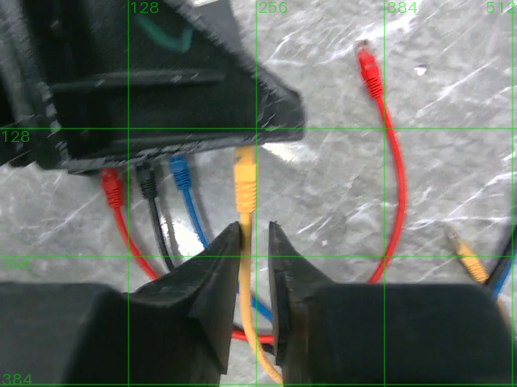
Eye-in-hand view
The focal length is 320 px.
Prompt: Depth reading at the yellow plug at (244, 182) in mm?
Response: 131 mm

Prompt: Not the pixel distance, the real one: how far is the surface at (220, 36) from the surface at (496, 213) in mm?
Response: 251 mm

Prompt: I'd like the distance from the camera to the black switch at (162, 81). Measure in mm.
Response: 98 mm

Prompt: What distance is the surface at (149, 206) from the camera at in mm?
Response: 254 mm

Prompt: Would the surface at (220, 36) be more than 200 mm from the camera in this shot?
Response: no

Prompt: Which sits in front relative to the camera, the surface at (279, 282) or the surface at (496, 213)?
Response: the surface at (279, 282)

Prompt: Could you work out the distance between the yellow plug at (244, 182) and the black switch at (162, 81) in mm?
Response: 50 mm

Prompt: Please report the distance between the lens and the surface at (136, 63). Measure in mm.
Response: 98 mm

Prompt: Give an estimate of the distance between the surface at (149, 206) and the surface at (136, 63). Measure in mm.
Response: 172 mm

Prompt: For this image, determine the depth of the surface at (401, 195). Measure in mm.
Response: 246 mm

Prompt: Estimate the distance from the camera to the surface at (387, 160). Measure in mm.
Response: 252 mm

